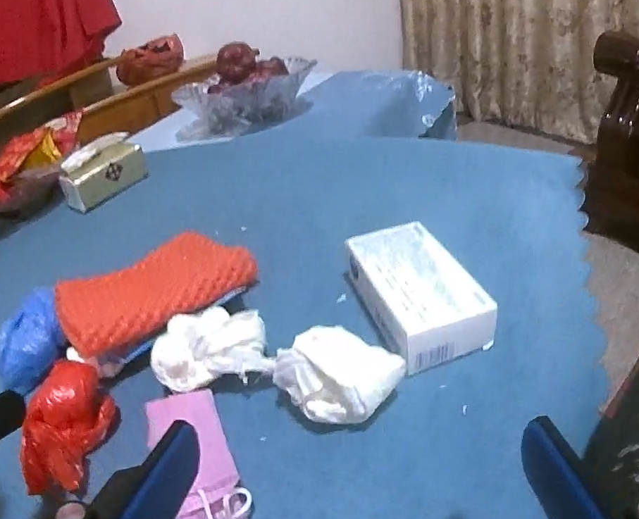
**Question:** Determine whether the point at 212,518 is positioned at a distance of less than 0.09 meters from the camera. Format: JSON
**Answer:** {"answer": false}

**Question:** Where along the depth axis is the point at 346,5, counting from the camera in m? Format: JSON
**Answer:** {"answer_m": 2.103}

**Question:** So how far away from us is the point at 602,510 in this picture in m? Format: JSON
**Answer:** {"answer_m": 0.058}

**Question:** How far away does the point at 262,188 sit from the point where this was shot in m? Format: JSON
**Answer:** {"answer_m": 0.480}

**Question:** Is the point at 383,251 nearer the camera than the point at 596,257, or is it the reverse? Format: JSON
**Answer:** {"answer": "point at 383,251"}

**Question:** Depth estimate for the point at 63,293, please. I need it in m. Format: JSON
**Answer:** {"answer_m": 0.275}

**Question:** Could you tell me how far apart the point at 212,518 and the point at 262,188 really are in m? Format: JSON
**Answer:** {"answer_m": 0.374}

